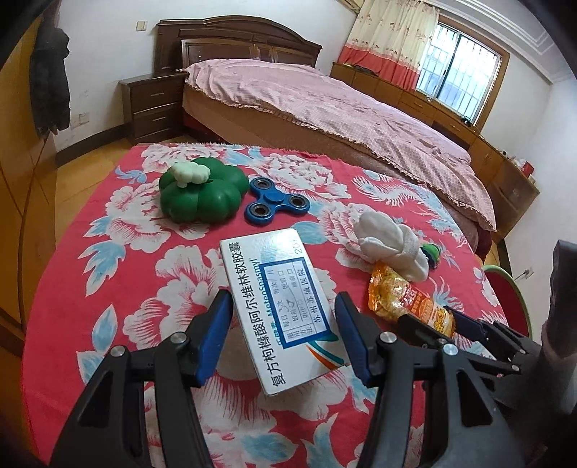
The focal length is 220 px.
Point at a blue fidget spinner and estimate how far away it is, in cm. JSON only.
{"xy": [271, 200], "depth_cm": 22.5}
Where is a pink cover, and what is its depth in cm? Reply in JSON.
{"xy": [297, 93], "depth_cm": 95.9}
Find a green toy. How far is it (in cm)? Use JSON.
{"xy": [187, 200], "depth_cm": 18.0}
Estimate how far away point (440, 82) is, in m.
2.034
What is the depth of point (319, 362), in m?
0.098
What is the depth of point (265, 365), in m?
0.092
